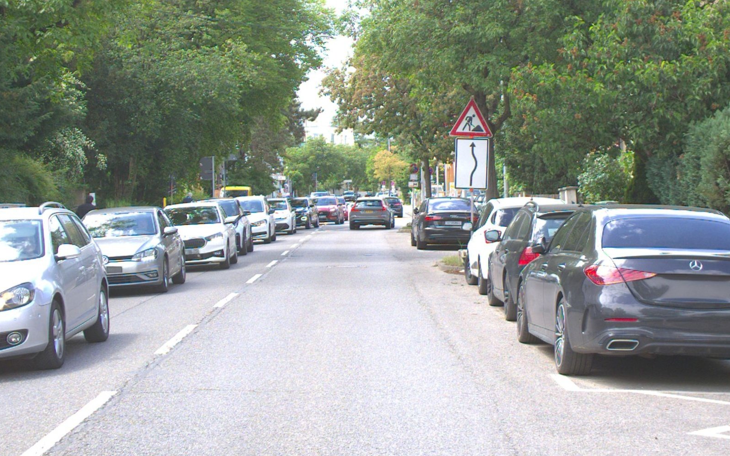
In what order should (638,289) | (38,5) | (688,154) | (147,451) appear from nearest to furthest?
(147,451) < (638,289) < (688,154) < (38,5)

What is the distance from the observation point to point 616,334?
1240 centimetres

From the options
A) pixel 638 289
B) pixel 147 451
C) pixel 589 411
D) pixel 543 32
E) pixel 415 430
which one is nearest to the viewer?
pixel 147 451

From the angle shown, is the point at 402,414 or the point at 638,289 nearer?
the point at 402,414

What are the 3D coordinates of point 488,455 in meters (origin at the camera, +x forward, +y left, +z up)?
(9.31, -0.73, -1.34)

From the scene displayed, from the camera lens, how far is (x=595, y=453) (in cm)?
946

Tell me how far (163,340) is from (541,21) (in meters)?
13.7

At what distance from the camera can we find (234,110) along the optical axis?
231 feet

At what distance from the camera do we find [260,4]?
2867 inches

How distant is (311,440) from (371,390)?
8.24 feet

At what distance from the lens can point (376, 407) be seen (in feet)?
36.8

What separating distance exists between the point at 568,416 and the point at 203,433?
2637 millimetres

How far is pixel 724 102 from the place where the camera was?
26.1 meters

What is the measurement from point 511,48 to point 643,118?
418 centimetres

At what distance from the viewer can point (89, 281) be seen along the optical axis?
15.2 m

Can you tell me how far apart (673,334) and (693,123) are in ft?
44.5

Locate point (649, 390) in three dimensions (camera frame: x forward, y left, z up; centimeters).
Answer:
(1260, -227, -128)

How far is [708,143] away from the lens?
24690 mm

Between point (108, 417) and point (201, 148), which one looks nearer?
point (108, 417)

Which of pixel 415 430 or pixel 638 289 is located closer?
pixel 415 430

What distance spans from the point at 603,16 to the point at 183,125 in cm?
3941

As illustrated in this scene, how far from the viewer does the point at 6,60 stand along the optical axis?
34868mm

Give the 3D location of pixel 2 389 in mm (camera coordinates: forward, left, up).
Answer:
(12906, 2979, -1319)
